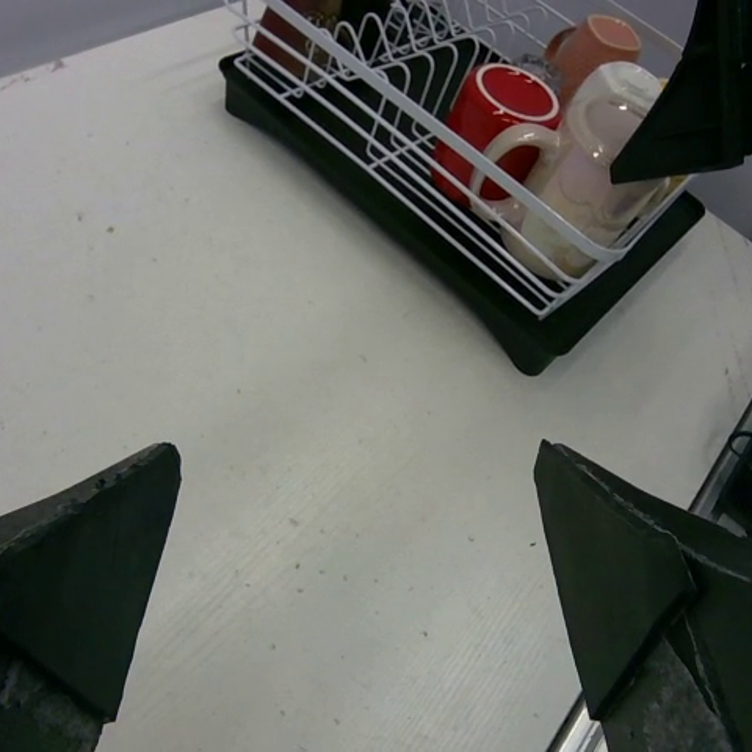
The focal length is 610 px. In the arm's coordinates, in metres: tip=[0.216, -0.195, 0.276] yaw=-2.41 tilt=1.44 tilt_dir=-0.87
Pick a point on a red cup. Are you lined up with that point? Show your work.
Red cup: pixel (502, 97)
Spot straight below the gripper: (274, 665)
Error right in the image ≈ 0.126 m
Error up in the image ≈ 0.374 m
Image right, in the arm's axes = (cos(yaw), sin(yaw)) = (cos(-2.41), sin(-2.41)) = (-0.744, -0.668)
Image up, in the arm's axes = (-sin(yaw), cos(yaw)) = (0.668, -0.744)
Move = error right × image right + error up × image up = 0.126 × (-0.744, -0.668) + 0.374 × (0.668, -0.744) = (0.156, -0.362) m
New position = tip + move = (0.216, -0.195) + (0.156, -0.362) = (0.372, -0.557) m
Distance to move = √(0.156² + (-0.362)²) = 0.394 m
Lined up (within 0.02 m)? 0.394 ≥ 0.02, so no
